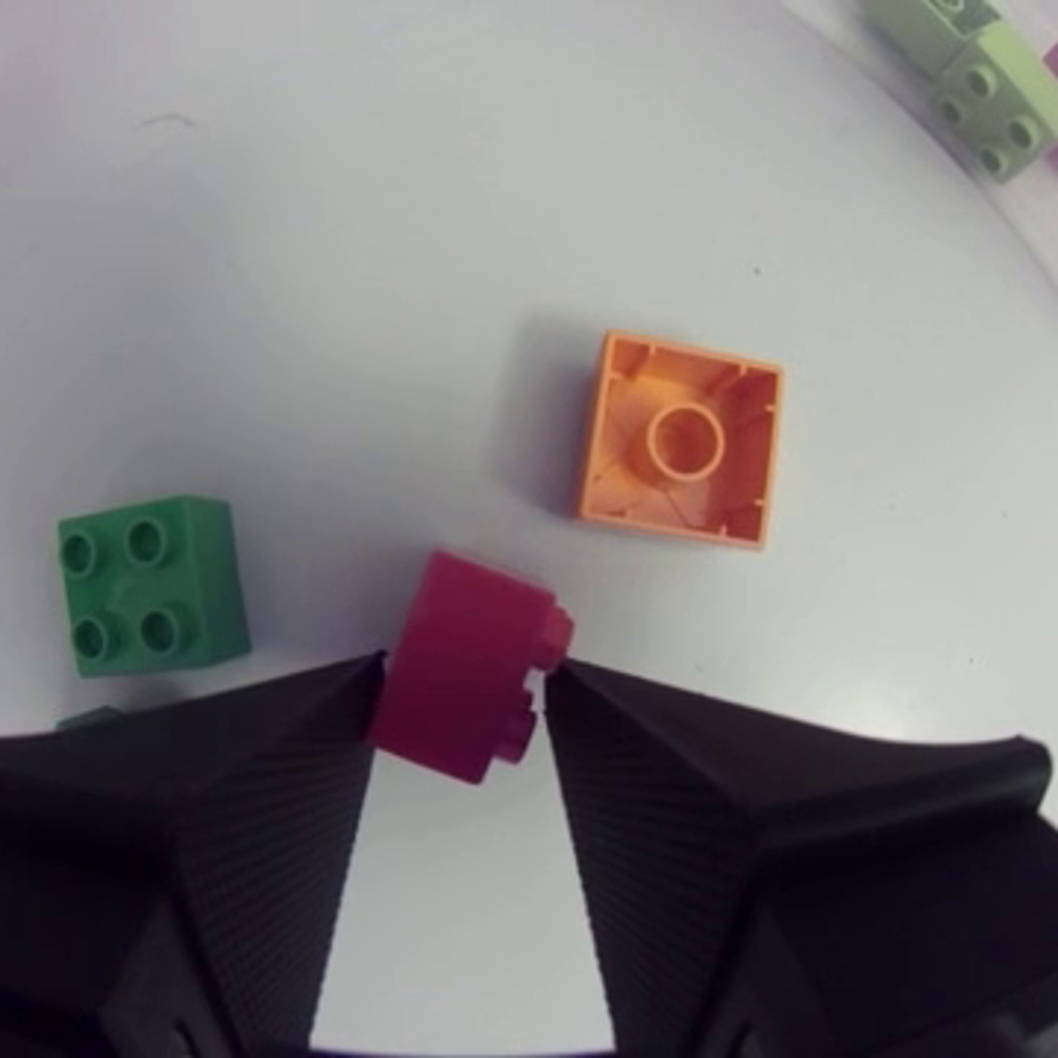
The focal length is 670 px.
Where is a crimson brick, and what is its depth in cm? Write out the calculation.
Position in the image: (468, 671)
Edges: (397, 643), (534, 697)
Size in pixels = sqrt((534 - 397)**2 + (697 - 643)**2) = 147 px
Actual size ~ 2.2 cm
Distance from the camera = focal length * actual size / size in pixels = 670 * 2.2 / 147 = 10.0 cm
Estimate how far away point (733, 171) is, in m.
0.130
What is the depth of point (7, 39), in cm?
15.2
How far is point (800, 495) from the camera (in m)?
0.124
